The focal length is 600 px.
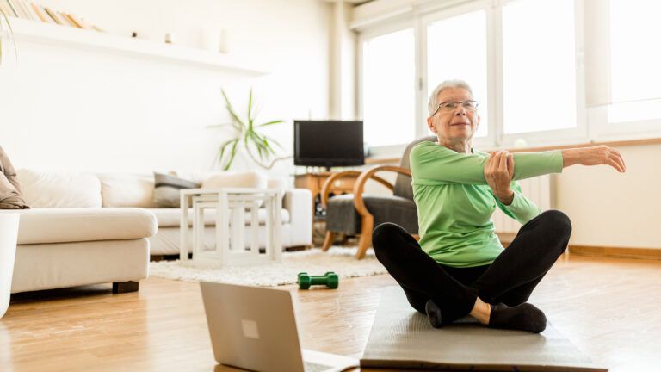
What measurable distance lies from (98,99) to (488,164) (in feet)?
13.3

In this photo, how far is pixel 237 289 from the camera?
127 cm

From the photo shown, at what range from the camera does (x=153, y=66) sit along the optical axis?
5.17 metres

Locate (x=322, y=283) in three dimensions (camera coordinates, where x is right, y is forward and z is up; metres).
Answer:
(-0.04, 2.73, -0.44)

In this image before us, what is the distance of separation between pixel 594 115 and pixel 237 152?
311cm

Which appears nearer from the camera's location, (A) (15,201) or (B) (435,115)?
(B) (435,115)

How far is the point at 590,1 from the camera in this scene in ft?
14.7

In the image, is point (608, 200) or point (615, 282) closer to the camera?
point (615, 282)

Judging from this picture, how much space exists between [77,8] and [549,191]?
3.95 metres

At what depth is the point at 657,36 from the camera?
420 centimetres

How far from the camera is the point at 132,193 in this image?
4.53 meters

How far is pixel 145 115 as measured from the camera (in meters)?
5.13

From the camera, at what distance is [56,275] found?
2463 mm

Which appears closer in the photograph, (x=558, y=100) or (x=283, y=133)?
(x=558, y=100)

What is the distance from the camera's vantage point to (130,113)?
504cm

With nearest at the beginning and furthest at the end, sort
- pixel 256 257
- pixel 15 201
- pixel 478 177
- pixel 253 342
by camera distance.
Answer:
pixel 253 342 → pixel 478 177 → pixel 15 201 → pixel 256 257

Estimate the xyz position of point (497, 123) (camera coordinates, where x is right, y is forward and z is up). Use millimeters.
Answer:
(1454, 5270, 545)

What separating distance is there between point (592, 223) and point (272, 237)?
2.44 meters

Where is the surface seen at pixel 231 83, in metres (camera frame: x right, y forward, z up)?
(-0.94, 5.70, 0.97)

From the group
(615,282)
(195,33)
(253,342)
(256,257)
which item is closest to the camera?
(253,342)

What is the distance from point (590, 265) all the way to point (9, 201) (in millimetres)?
3204

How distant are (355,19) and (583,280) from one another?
434 centimetres

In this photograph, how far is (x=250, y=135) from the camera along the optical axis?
5.68 meters
